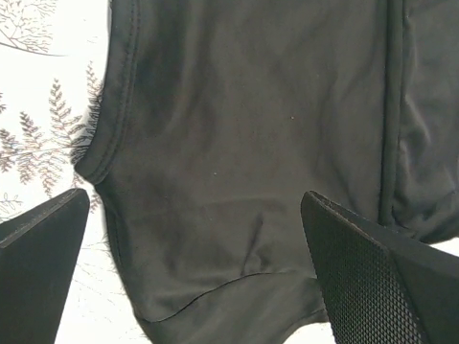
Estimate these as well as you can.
What distance along the pointing axis separates the jaws from the black cloth located at x=294, y=57? Round it.
=> 0.11 m
does the gripper's pointing line pass within 0.032 m of the black cloth located at x=294, y=57
=> no
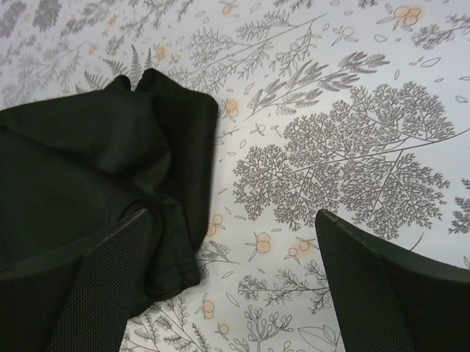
What distance along the pointing axis separates the jaws from the black cloth located at x=92, y=158? Round it.
=> 0.11 m
